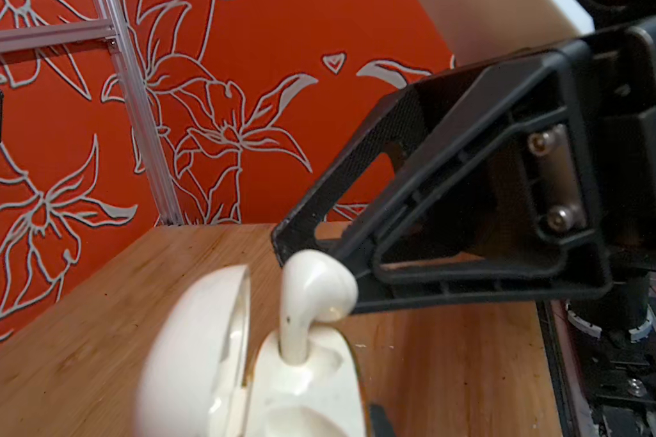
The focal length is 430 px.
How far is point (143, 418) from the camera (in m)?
0.066
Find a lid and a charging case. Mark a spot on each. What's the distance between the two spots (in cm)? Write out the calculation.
Lid: at (190, 393), depth ≈ 6.5 cm
Charging case: at (288, 420), depth ≈ 6.9 cm
Offset across the image ≈ 1.6 cm
Depth offset = 6.9 - 6.5 = 0.4 cm
Straight-line distance = √(offset across the image² + depth offset²) = √(1.6² + 0.4²) = 1.6 cm
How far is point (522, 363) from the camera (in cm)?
40.3
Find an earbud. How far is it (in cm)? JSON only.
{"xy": [305, 297], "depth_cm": 8.6}
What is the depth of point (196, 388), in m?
0.066
